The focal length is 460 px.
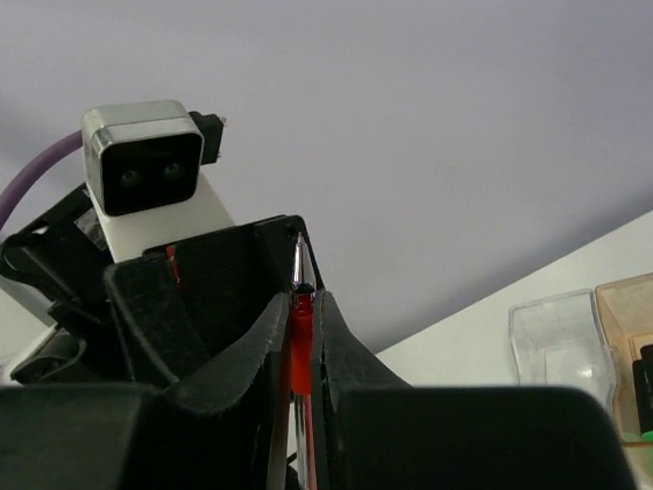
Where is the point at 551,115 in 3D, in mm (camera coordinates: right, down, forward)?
(254, -146, 520)

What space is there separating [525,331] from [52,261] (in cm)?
42.8

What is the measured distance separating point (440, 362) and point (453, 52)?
1.181 ft

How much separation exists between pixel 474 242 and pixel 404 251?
3.57 inches

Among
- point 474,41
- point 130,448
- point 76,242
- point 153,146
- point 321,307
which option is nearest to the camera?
point 130,448

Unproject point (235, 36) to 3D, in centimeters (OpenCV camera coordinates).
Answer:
(-9.7, -22.3, 48.9)

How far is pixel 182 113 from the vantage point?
0.190m

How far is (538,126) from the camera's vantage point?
526 mm

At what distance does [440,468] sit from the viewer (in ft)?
0.099

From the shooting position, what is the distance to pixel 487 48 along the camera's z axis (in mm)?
489

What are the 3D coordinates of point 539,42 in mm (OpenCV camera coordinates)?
(225, -214, 484)

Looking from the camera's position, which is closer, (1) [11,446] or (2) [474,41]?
(1) [11,446]

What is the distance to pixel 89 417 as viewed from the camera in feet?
0.106

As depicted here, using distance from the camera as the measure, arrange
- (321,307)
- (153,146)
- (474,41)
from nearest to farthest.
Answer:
(321,307)
(153,146)
(474,41)

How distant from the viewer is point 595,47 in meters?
0.484

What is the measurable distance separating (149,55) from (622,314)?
547 mm

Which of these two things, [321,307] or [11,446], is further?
[321,307]

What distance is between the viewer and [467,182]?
1.842 ft

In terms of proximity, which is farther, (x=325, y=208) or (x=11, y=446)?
(x=325, y=208)

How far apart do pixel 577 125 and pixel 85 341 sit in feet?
1.757

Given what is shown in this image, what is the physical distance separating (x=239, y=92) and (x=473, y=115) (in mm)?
267

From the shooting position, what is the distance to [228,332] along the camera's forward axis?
0.630 feet

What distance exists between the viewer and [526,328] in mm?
473
